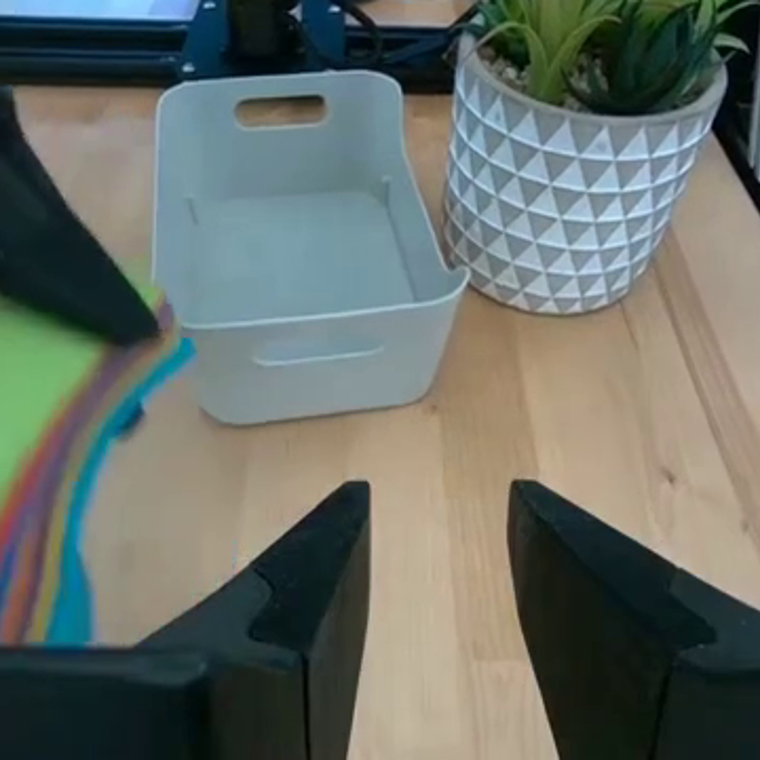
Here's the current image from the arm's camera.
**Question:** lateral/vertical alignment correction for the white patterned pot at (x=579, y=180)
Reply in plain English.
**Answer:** Getting the TCP in line with the white patterned pot at (x=579, y=180) takes 8.7 cm right and 3.7 cm up.

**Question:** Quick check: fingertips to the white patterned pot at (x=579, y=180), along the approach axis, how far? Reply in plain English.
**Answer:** Ignoring sideways offset, the white patterned pot at (x=579, y=180) is ahead of the fingertips along the tool axis by 24.1 cm.

